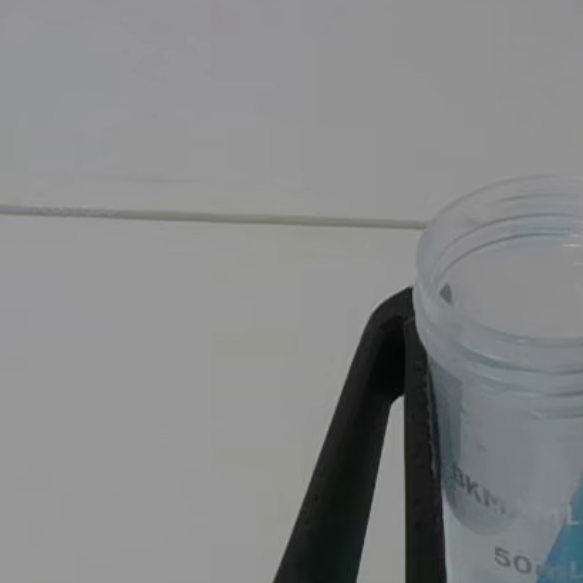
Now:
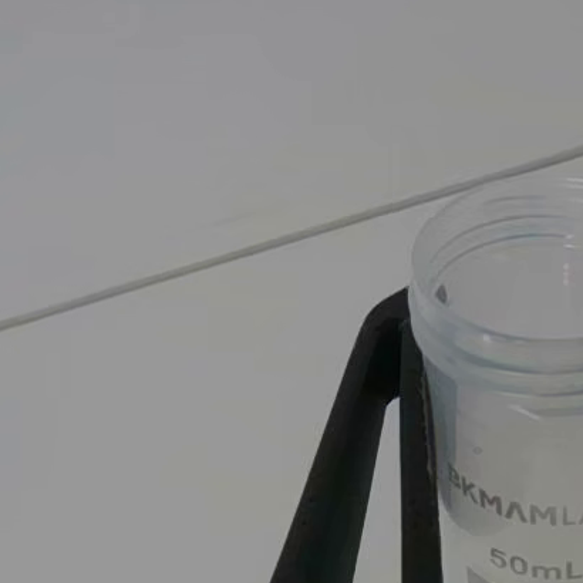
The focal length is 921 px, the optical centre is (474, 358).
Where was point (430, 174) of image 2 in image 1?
[338, 201]
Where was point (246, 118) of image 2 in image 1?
[170, 89]
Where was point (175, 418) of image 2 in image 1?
[10, 357]
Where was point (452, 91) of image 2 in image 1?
[379, 134]
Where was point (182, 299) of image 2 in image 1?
[52, 240]
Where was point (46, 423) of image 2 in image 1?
out of view
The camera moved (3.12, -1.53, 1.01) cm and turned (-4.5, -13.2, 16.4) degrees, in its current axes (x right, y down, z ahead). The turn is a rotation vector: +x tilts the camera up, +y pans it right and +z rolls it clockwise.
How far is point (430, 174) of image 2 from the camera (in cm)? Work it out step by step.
Same point in image 1: (338, 201)
Lens distortion: small
Corrected for the turn = (338, 201) rotated by (4.5, 13.2, -16.4) degrees = (499, 144)
Disparity in x = 499 − 430 = 69 px
Pixels from centre = 499 − 474 = 25 px
Depth = (focal length × move right − pixels from centre × move ahead) ÷ disparity = (921 × 3.12 − 25 × 1.01) ÷ 69 = (2873.52 − 25.25) ÷ 69 = 2848.27 ÷ 69 = 41.3 cm
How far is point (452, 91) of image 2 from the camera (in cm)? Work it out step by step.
Same point in image 1: (379, 134)
Lens distortion: small
Corrected for the turn = (379, 134) rotated by (4.5, 13.2, -16.4) degrees = (518, 64)
Disparity in x = 518 − 452 = 66 px
Pixels from centre = 518 − 474 = 44 px
Depth = (focal length × move right − pixels from centre × move ahead) ÷ disparity = (921 × 3.12 − 44 × 1.01) ÷ 66 = (2873.52 − 44.44) ÷ 66 = 2829.08 ÷ 66 = 42.9 cm
